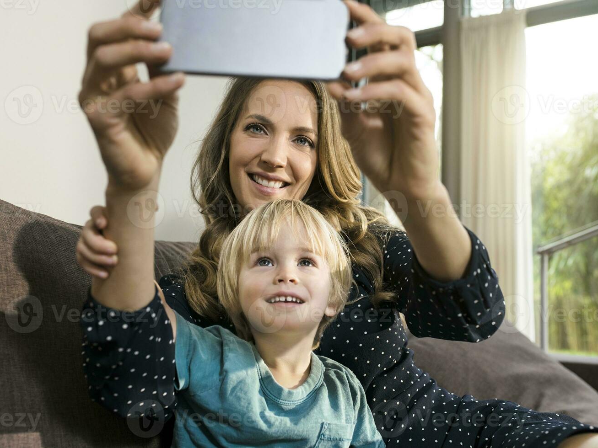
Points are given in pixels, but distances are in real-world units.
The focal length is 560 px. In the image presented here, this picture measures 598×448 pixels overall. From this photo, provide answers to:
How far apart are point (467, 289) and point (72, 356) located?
1.90 ft

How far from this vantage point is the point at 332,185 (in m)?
1.26

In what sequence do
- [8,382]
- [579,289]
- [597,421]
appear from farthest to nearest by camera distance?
[579,289]
[597,421]
[8,382]

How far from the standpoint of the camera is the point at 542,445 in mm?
813

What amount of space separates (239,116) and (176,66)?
0.76 m

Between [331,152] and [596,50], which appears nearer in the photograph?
[331,152]

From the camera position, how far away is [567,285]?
306 cm

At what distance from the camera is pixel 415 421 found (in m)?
1.02

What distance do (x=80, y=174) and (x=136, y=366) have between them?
2.82 ft

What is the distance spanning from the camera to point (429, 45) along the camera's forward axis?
3.54m

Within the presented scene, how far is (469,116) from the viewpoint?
3297 millimetres

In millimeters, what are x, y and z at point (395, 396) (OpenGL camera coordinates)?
(179, -319, -1043)

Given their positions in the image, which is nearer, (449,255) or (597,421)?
(449,255)

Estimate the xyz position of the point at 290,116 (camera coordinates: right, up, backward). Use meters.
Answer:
(-0.02, 0.23, -1.20)

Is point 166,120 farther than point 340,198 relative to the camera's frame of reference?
No

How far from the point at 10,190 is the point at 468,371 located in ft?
4.04

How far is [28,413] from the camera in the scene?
2.45 feet

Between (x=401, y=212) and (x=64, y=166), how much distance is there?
1001 millimetres

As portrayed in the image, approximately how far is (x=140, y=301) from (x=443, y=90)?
9.86 feet

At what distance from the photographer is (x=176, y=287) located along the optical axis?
1075 millimetres

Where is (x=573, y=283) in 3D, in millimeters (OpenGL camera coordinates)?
(1480, -320, -3051)

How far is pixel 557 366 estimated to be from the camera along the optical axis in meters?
1.66

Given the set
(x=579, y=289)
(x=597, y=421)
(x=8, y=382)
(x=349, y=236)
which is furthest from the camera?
(x=579, y=289)
